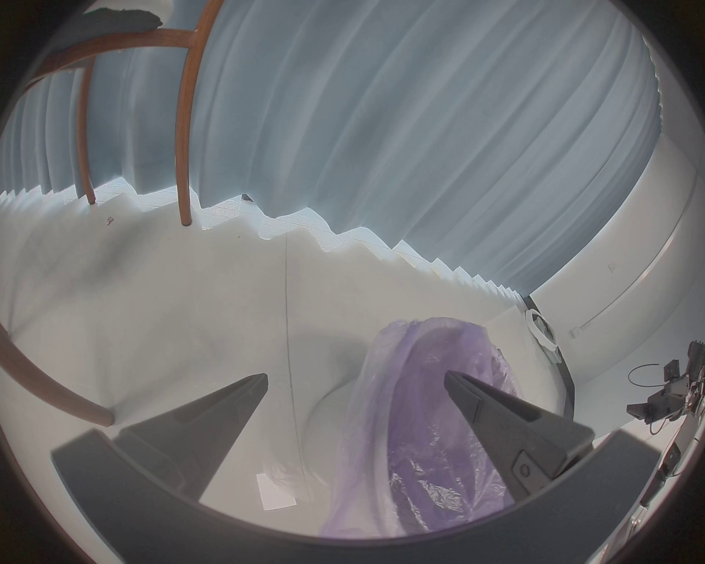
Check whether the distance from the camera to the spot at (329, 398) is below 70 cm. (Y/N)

Y

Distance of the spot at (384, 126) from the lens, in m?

It's about 0.353 m away.

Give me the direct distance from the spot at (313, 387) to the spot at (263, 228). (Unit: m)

The distance is about 0.408 m.

